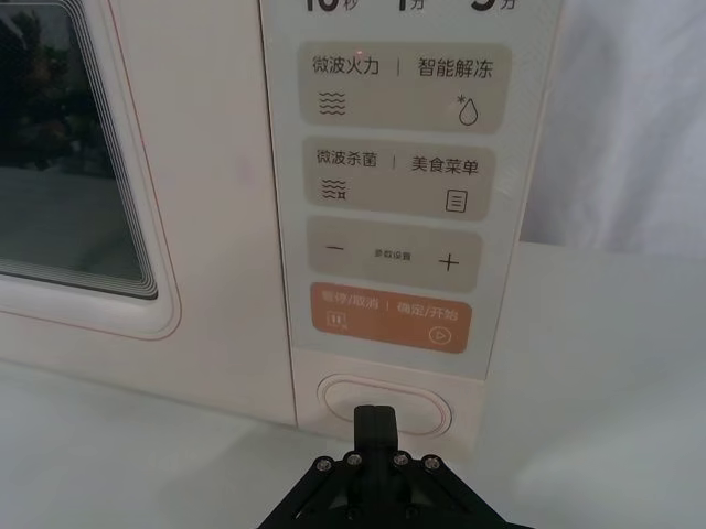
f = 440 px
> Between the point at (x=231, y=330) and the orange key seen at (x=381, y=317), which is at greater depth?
point at (x=231, y=330)
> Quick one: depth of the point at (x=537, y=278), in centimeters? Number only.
35.0
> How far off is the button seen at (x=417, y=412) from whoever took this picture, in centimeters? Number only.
18.0
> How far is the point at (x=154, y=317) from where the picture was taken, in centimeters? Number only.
19.6
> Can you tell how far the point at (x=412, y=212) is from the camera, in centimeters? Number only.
13.7
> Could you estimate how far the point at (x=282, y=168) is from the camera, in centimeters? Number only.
14.1
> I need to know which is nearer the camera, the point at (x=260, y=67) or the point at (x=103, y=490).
point at (x=260, y=67)
